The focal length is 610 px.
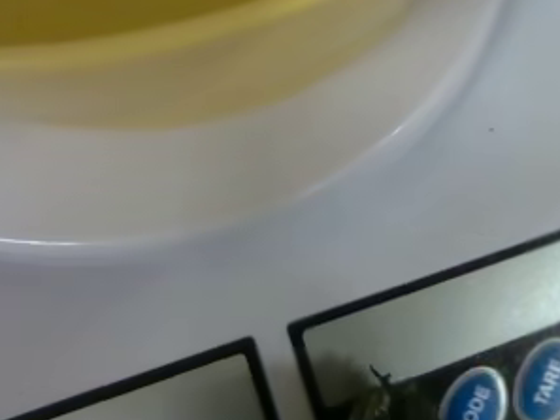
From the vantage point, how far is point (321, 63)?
9.7cm

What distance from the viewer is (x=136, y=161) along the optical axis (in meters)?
0.10

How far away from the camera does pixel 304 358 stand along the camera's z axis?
102mm

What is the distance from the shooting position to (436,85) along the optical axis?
0.10 metres

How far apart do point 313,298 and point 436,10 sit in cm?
5.3

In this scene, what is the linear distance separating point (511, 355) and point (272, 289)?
0.04 metres

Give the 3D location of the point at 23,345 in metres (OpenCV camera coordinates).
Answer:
(-0.039, 0.021, 0.104)

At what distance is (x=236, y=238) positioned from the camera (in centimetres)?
10.4

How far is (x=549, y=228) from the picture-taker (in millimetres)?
104

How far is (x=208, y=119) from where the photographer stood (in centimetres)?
9.8

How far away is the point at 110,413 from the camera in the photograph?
10.2 centimetres

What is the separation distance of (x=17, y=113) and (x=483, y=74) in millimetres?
77

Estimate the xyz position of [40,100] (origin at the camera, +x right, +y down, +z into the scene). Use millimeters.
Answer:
(-32, -15, 93)

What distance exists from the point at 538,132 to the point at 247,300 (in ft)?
0.20

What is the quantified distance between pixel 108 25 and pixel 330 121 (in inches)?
1.41

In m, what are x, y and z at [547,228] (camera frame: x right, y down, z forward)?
(0.048, 0.003, 0.104)

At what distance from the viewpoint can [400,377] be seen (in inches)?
3.98
